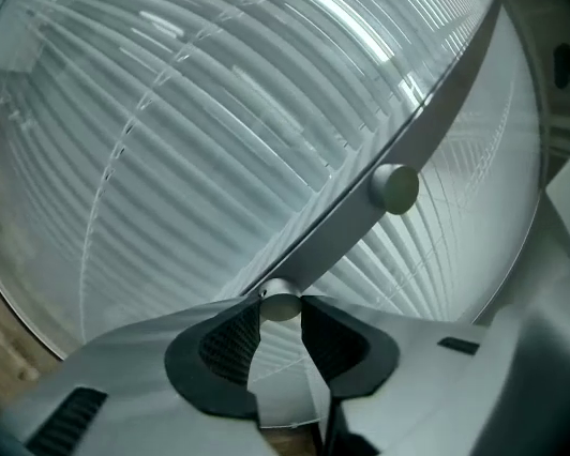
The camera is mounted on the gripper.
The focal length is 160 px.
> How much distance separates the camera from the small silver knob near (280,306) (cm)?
11.1 cm
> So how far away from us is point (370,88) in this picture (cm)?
10.7 cm
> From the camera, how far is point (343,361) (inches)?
2.7 in
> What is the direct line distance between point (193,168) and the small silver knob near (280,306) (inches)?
4.9 in
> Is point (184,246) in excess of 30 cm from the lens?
no
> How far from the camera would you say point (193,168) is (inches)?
4.3 in
